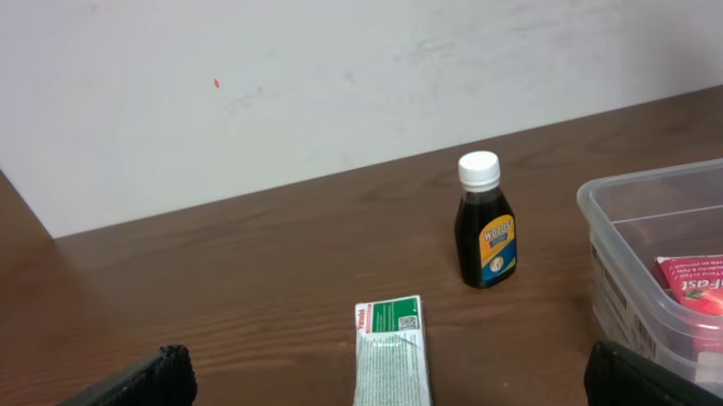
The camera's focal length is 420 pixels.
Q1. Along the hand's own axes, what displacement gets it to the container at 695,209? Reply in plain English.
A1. Move 21.1 centimetres to the right, 4.3 centimetres down and 17.8 centimetres forward.

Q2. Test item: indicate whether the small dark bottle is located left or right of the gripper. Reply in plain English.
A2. From what I can see, right.

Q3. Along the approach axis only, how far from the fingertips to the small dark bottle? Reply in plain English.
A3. Around 21.2 centimetres forward.

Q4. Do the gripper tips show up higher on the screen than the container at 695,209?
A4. No.

